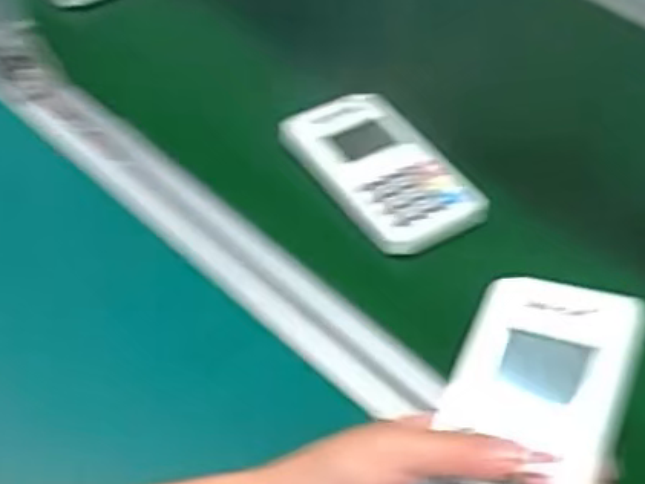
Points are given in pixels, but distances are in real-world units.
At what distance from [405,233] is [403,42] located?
0.492 m

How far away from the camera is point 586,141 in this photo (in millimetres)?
900

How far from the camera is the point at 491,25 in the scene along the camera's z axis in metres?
0.952

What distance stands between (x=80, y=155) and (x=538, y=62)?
0.483 m

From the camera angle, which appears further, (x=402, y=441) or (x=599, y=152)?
(x=599, y=152)

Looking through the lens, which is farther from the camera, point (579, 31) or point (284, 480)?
point (579, 31)

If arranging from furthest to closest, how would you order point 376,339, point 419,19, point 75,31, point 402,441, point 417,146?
1. point 419,19
2. point 75,31
3. point 417,146
4. point 376,339
5. point 402,441

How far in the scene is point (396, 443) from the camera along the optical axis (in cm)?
41.1

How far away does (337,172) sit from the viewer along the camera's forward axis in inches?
24.77

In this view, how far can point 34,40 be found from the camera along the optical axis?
0.715 meters

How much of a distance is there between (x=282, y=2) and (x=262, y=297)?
24.93 inches

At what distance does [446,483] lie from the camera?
1.350 ft

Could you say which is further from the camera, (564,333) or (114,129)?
(114,129)

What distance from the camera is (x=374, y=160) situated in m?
0.635

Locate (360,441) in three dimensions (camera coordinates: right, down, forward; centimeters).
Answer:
(1.7, 9.0, 41.8)

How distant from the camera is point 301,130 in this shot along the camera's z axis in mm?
652

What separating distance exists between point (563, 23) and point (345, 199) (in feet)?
1.314

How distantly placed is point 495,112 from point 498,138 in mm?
28

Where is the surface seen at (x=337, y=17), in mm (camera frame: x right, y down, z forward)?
(18, -260, 1071)

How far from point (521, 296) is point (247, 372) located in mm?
196

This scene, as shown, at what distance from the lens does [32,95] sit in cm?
70.7

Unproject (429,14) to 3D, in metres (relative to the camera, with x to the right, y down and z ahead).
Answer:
(0.117, -0.248, 1.003)

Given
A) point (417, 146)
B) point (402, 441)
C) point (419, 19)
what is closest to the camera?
point (402, 441)
